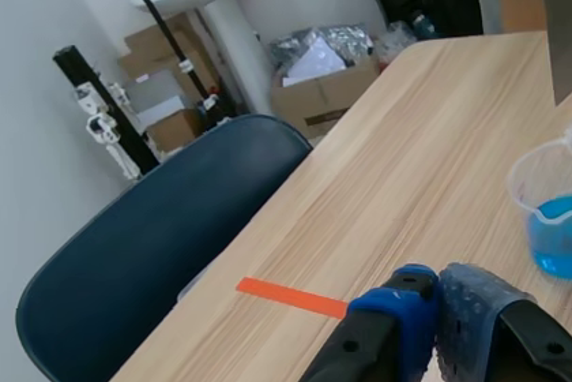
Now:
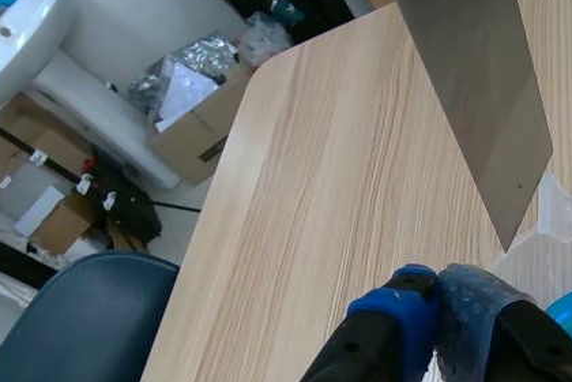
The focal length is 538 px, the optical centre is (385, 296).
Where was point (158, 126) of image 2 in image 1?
[284, 81]
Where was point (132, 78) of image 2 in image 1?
[278, 35]
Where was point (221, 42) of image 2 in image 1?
[362, 34]
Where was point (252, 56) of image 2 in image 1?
[384, 54]
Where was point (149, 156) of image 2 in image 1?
[265, 103]
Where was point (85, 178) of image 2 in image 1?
[212, 97]
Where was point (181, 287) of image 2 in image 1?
[313, 158]
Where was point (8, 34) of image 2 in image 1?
out of view
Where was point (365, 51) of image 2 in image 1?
[494, 55]
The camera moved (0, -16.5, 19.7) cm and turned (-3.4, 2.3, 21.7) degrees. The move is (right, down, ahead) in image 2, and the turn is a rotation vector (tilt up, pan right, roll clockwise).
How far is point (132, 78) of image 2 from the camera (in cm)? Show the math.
Same point in image 1: (278, 35)
Lens distortion: small
With the camera's turn undone = (278, 35) rotated by (3.4, -2.3, -21.7) degrees = (153, 57)
Shift in x = 153 − 132 = 21 px
Pixels from centre = 153 − 385 = -232 px
Depth = (focal length × move right − pixels from centre × move ahead) / shift = (538 × 0 − (-232) × 19.7) / 21 = (0 − (-4570.4)) / 21 = 4570.4 / 21 = 217.6 cm
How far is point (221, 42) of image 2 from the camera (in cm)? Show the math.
Same point in image 1: (362, 34)
Lens distortion: small
With the camera's turn undone = (362, 34) rotated by (3.4, -2.3, -21.7) degrees = (235, 25)
Shift in y = 25 − 42 = -17 px
Pixels from centre = 25 − 296 = -271 px
Depth = (focal length × move down − pixels from centre × move ahead) / shift = (538 × (-16.5) − (-271) × 19.7) / (-17) = (-8877 − (-5338.7)) / (-17) = -3538.3 / (-17) = 208.1 cm
